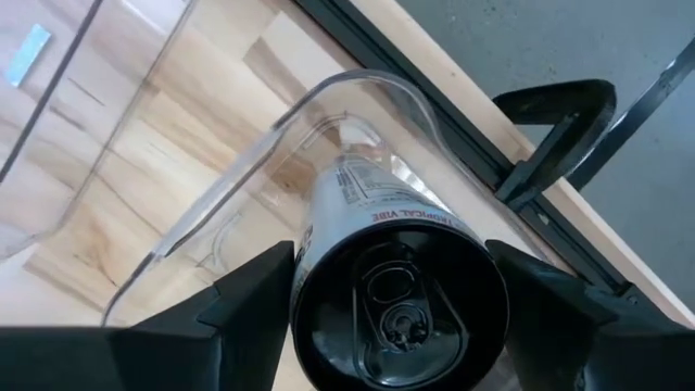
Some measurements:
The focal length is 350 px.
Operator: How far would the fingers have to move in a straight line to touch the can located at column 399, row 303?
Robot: 2.6 cm
